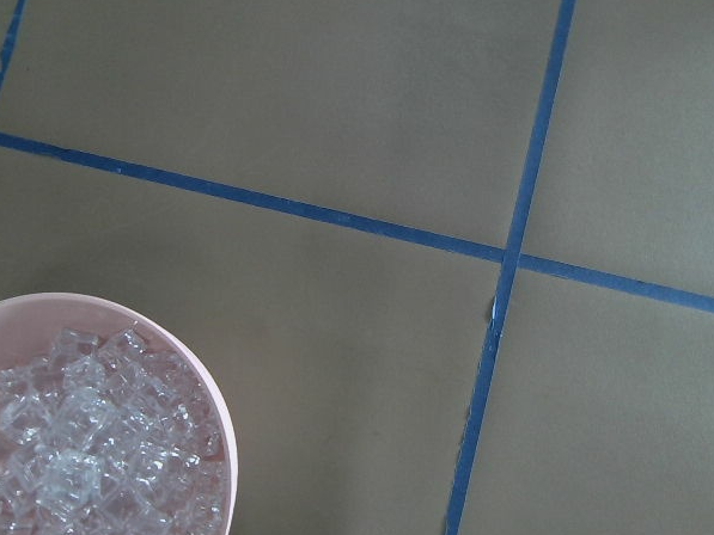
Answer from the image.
the spot at (24, 38) depth (from camera): 0.422 m.
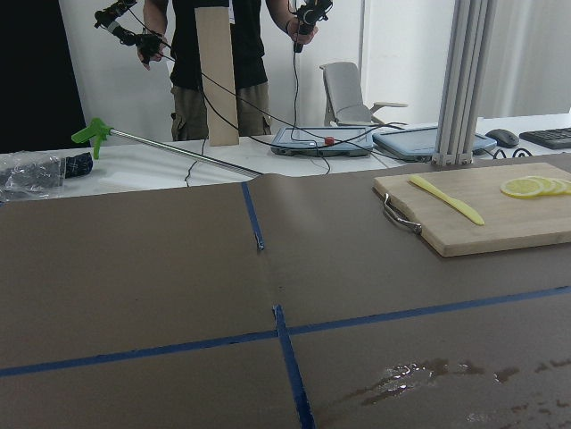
the spot at (408, 276) depth (from camera): 0.468 m.
